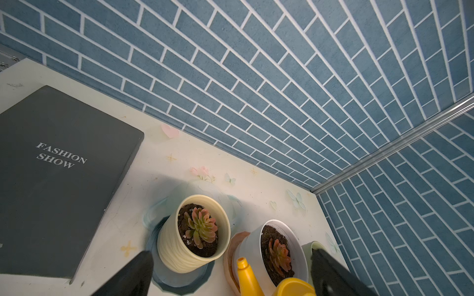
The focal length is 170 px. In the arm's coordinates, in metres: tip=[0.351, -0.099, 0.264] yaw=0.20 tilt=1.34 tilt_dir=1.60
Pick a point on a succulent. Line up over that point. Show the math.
Succulent: pixel (203, 226)
Going straight down, the gripper lands: below the picture
Error right in the picture ~ 0.063 m
Error up in the picture ~ 0.092 m
Picture right, in the arm's axes = (cos(yaw), sin(yaw)) = (cos(0.20), sin(0.20)) = (0.980, 0.199)
Picture up, in the arm's axes = (-sin(yaw), cos(yaw)) = (-0.199, 0.980)
Move = error right * picture right + error up * picture up = 0.063 * (0.980, 0.199) + 0.092 * (-0.199, 0.980) = (0.043, 0.103) m
Target = tip + move = (0.351, -0.099) + (0.043, 0.103) = (0.394, 0.004) m
Distance to move = sqrt(0.043**2 + 0.103**2) = 0.112 m
Already lined up (within 0.02 m)? 0.112 >= 0.02, so no
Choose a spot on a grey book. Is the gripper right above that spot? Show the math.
Grey book: pixel (69, 149)
Going straight down, the gripper lands: below the picture
Error right in the picture ~ -0.173 m
Error up in the picture ~ 0.180 m
Picture right, in the arm's axes = (cos(yaw), sin(yaw)) = (cos(0.20), sin(0.20)) = (0.980, 0.199)
Picture up, in the arm's axes = (-sin(yaw), cos(yaw)) = (-0.199, 0.980)
Move = error right * picture right + error up * picture up = -0.173 * (0.980, 0.199) + 0.180 * (-0.199, 0.980) = (-0.205, 0.142) m
Target = tip + move = (0.351, -0.099) + (-0.205, 0.142) = (0.146, 0.043) m
Distance to move = sqrt((-0.205)**2 + 0.142**2) = 0.249 m
Lined up (within 0.02 m)? 0.249 >= 0.02, so no
